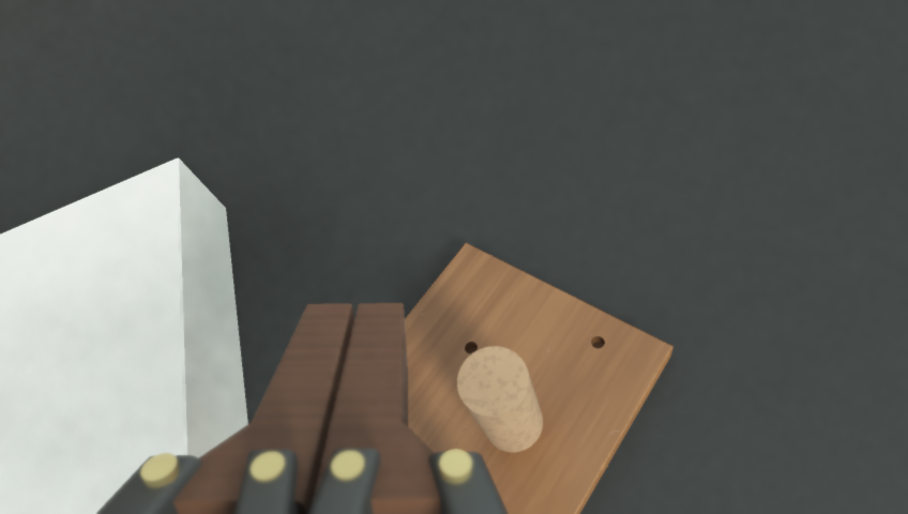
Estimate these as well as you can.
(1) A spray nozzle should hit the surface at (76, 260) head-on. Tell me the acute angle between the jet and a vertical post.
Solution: Approx. 0 deg.
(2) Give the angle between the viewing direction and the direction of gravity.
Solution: Approx. 36 deg.
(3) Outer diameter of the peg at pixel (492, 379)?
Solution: Approx. 2 cm.
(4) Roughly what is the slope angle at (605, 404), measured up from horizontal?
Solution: Approx. 0 deg.
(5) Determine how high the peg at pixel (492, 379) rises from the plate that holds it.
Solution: Approx. 4 cm.
